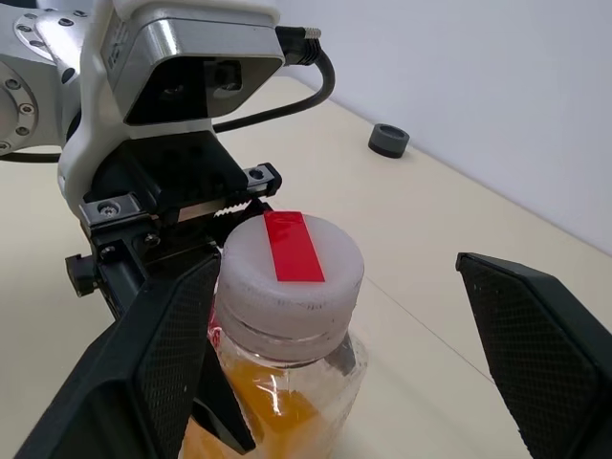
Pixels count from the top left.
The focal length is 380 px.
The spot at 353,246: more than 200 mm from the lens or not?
No
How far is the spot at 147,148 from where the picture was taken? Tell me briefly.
It's roughly 131 mm from the lens.
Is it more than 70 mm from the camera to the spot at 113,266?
Yes
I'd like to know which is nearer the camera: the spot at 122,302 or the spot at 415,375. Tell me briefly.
The spot at 122,302 is closer to the camera.
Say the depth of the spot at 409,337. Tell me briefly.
Maybe 317 mm.
